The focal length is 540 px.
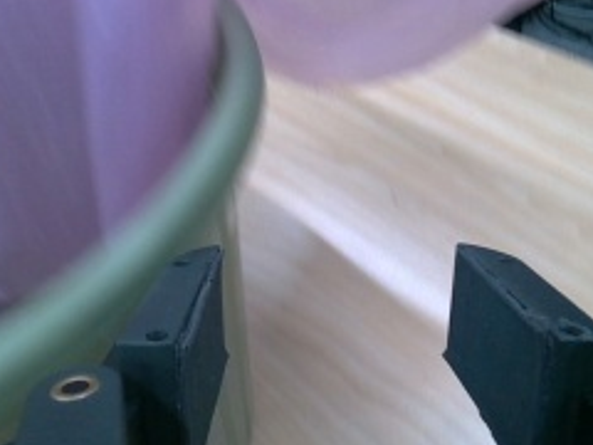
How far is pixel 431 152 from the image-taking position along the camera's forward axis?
0.414 metres

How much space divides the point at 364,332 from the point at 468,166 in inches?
6.48

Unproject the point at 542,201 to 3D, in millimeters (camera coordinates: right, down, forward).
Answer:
(169, -14, 371)

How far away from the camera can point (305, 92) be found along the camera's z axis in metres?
0.478

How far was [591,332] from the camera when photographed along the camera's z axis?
0.071 meters

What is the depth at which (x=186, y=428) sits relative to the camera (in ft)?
0.231

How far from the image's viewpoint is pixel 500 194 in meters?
0.379

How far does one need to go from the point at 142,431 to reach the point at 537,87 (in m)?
0.477

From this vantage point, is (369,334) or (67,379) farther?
(369,334)

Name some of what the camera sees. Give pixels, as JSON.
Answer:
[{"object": "pink bag", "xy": [21, 112]}]

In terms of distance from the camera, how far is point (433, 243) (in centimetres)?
35.0

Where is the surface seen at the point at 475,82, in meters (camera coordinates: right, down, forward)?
(0.156, -0.121, 0.474)

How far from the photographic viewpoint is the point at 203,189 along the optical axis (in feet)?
0.424

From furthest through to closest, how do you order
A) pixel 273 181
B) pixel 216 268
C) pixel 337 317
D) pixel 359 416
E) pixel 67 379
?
1. pixel 273 181
2. pixel 337 317
3. pixel 359 416
4. pixel 216 268
5. pixel 67 379

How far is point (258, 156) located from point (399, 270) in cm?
15.0

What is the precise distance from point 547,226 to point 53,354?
335 mm

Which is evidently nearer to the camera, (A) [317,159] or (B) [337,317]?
(B) [337,317]

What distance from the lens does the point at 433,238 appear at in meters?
0.354
